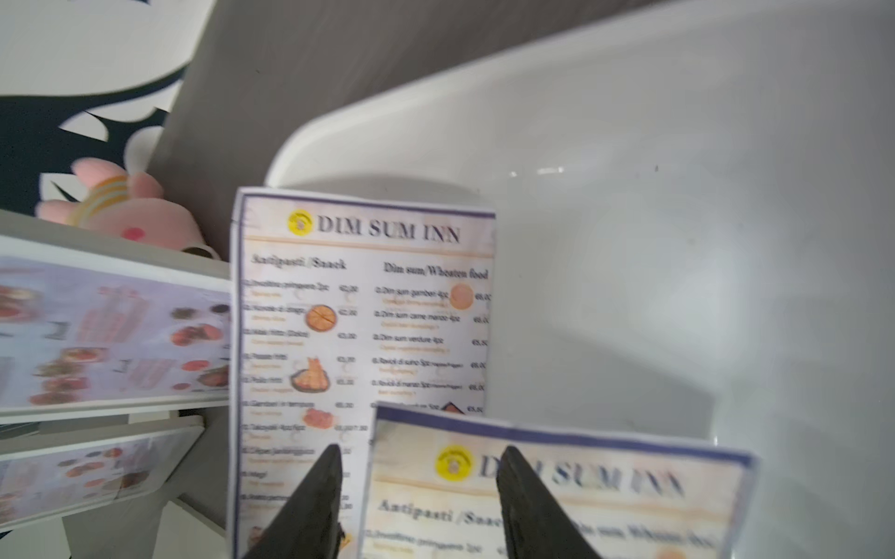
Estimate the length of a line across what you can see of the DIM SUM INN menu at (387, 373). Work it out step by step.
Physical size ≈ 13.7 cm
Edge pixels: (238, 372), (484, 375)
Size in pixels = √((484 - 238)² + (375 - 372)²) = 246 px
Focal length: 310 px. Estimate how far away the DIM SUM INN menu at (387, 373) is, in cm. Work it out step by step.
Distance from the camera = focal length · physical size / size in pixels = 310 · 13.7 / 246 = 17.3 cm
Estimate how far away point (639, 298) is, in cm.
14.6
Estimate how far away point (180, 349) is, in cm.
19.6
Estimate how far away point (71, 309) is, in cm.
14.8
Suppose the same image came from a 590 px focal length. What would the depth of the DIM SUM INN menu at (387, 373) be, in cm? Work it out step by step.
Distance from the camera = focal length · physical size / size in pixels = 590 · 13.7 / 246 = 32.9 cm
